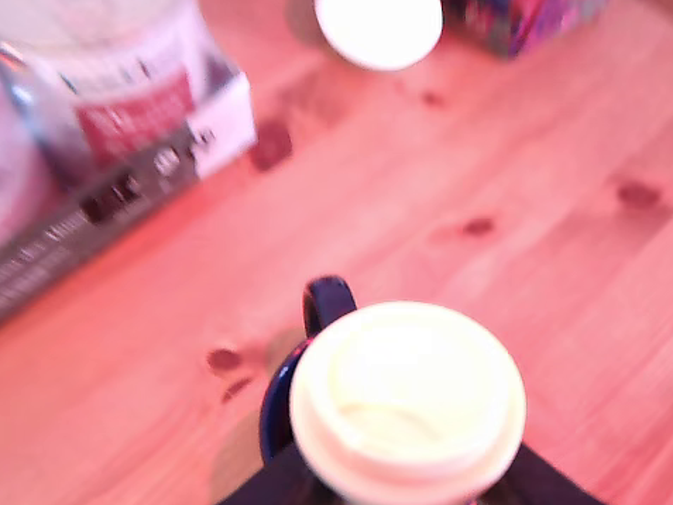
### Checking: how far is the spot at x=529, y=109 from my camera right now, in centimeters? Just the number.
42.6

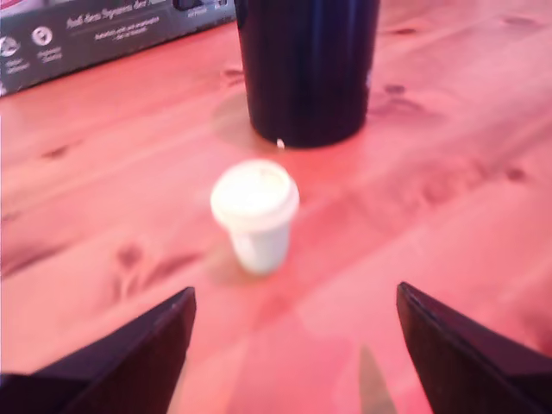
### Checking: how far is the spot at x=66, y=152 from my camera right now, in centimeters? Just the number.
25.9

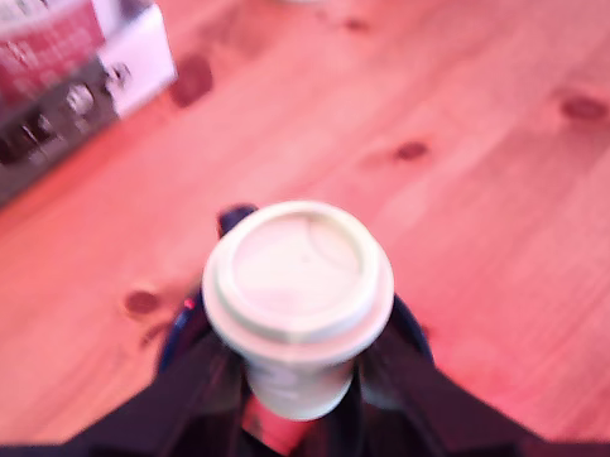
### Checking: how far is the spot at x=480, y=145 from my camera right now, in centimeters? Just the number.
32.7

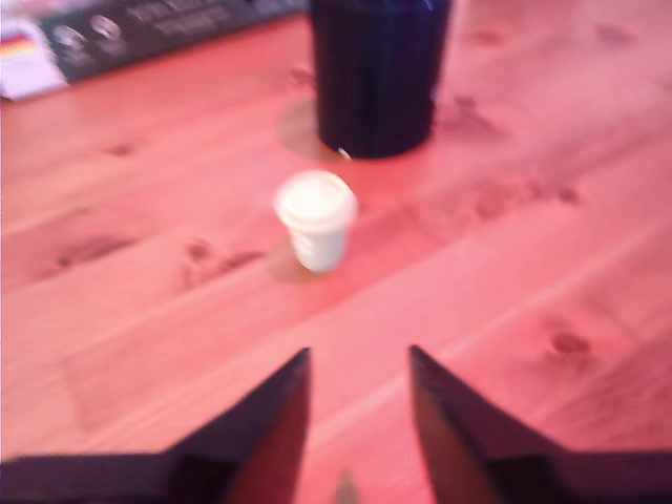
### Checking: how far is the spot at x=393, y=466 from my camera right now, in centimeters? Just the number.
18.3

